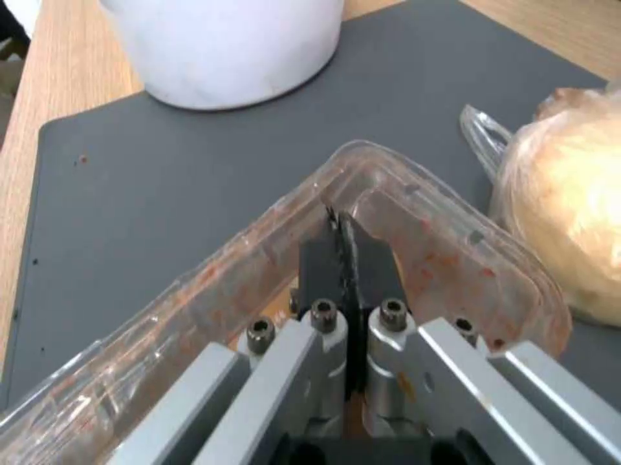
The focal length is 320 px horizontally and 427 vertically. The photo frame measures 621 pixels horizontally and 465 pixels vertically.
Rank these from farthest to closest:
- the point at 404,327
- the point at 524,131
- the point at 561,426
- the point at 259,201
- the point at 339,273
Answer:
1. the point at 259,201
2. the point at 524,131
3. the point at 339,273
4. the point at 404,327
5. the point at 561,426

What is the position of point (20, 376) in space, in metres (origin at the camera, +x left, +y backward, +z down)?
(0.126, -0.135, 0.047)

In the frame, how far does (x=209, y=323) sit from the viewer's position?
14.2 centimetres

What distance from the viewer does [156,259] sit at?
16.1 cm

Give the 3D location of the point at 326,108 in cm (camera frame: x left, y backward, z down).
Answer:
(-1.0, -21.9, -6.4)

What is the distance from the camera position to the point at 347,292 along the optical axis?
107mm

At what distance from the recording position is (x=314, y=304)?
0.097 metres

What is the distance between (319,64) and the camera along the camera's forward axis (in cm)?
24.7

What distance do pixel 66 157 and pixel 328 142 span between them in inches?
7.17

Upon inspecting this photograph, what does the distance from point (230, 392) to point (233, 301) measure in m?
0.075

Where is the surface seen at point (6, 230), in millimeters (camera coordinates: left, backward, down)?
(183, -187, 0)

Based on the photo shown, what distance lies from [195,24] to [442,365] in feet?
0.662

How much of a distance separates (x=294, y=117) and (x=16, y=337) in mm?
173

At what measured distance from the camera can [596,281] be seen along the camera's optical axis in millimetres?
122

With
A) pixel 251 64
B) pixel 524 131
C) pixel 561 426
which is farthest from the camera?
pixel 251 64

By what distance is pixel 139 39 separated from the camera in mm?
215

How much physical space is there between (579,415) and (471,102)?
0.601 ft

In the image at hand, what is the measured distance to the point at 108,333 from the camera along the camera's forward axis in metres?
0.141

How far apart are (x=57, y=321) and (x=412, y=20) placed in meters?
0.304

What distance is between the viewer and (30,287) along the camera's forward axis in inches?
6.30

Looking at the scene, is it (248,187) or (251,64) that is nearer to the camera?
(248,187)

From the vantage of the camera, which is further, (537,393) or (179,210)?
(179,210)
